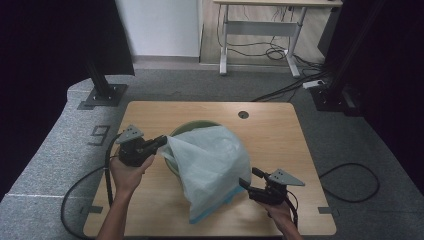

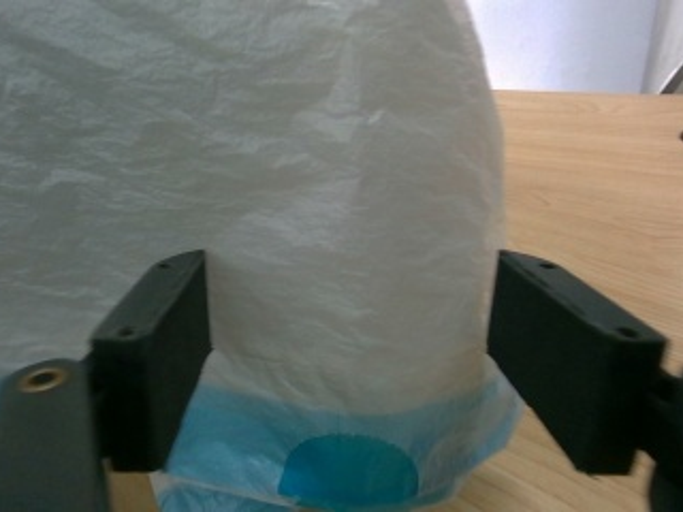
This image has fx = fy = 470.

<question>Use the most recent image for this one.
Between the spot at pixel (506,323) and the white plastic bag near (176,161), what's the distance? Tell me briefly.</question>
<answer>Around 3.2 inches.</answer>
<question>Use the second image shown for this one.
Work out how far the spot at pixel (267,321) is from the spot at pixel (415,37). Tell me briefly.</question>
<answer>~2.8 inches</answer>
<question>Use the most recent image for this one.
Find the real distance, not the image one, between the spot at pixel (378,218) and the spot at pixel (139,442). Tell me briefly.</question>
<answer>It comes to 2.5 inches.</answer>
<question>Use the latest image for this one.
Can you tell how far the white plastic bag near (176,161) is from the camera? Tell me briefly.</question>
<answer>4.3 inches or so.</answer>
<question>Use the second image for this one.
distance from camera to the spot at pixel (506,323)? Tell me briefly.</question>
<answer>Approximately 3.8 inches.</answer>
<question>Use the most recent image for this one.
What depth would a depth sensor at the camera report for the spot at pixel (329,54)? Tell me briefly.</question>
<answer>I'd say 3.7 inches.</answer>
